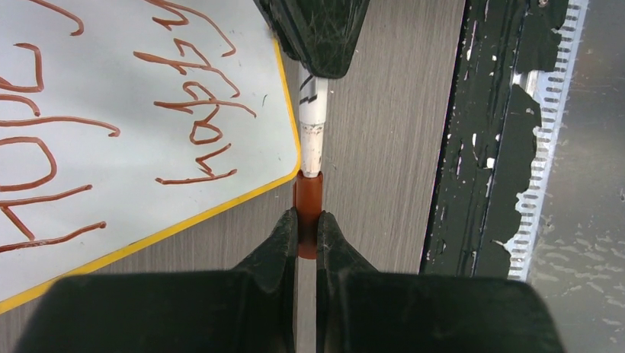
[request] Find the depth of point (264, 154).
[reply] About 30.2 cm
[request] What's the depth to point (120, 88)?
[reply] About 21.0 cm
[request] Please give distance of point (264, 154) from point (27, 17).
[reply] About 18.0 cm
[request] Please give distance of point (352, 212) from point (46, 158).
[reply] About 27.6 cm
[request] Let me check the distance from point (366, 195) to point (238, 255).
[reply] About 15.9 cm
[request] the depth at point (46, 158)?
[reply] About 18.0 cm
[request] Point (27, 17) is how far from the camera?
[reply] About 17.5 cm
